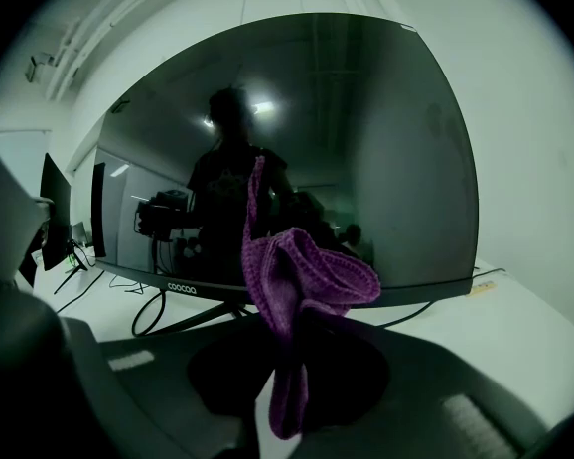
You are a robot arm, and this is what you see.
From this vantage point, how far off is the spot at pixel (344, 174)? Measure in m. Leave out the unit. 0.109
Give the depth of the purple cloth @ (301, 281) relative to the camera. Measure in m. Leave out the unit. 0.094
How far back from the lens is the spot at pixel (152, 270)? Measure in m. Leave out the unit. 0.147
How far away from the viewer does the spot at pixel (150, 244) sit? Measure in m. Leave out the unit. 0.142
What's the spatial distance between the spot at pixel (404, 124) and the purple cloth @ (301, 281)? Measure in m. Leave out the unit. 0.155
